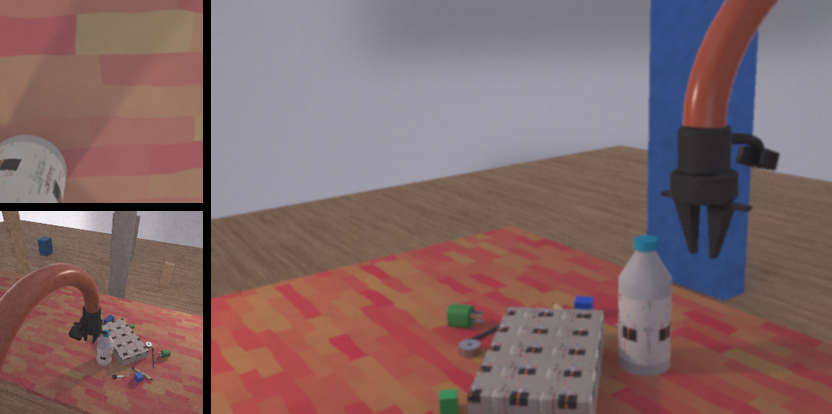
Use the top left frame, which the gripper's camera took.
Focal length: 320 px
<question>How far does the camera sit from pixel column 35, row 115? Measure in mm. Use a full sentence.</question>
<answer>In camera coordinates, pixel column 35, row 115 has a depth of 267 millimeters.</answer>
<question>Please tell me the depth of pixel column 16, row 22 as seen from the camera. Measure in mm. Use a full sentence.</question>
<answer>The camera sees pixel column 16, row 22 at a depth of 247 millimeters.</answer>
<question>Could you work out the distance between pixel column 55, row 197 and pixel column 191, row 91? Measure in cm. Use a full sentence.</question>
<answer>Pixel column 55, row 197 and pixel column 191, row 91 sit about 13.8 centimeters from each other.</answer>
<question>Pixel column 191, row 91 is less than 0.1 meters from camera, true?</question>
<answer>No.</answer>
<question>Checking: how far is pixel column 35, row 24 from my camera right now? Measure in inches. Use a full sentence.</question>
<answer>Pixel column 35, row 24 sits 9.8 inches from the camera.</answer>
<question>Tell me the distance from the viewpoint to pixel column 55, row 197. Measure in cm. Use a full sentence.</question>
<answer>The camera sees pixel column 55, row 197 at a depth of 21.7 centimeters.</answer>
